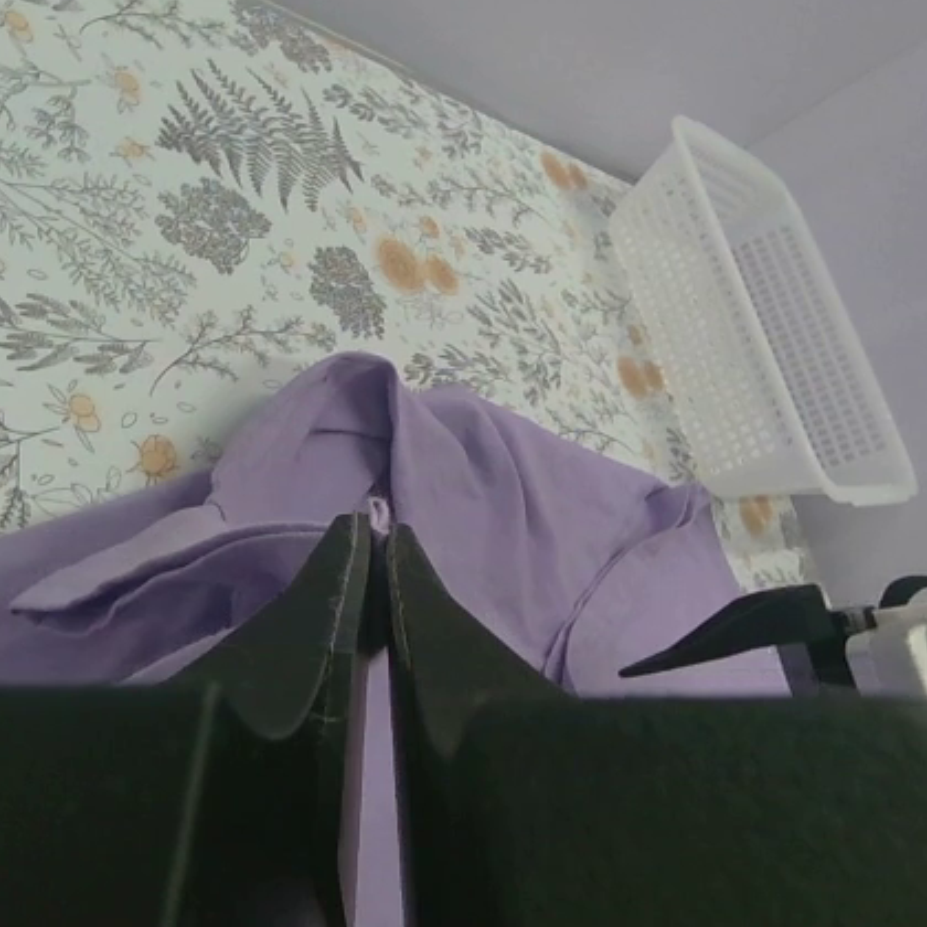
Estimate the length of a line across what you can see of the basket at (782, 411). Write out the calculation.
Physical span: about 29.9 cm
Opposite edges: (669, 149), (813, 490)
Span in the image = sqrt((813 - 669)^2 + (490 - 149)^2) = 370 px
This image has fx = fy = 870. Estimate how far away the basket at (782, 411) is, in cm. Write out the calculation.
Depth = focal length * physical span / span in the image = 870 * 29.9 / 370 = 70.3 cm
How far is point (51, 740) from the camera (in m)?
0.031
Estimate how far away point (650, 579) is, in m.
0.601
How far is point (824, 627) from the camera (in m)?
0.345
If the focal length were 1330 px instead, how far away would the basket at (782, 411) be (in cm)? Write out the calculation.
Depth = focal length * physical span / span in the image = 1330 * 29.9 / 370 = 107.5 cm
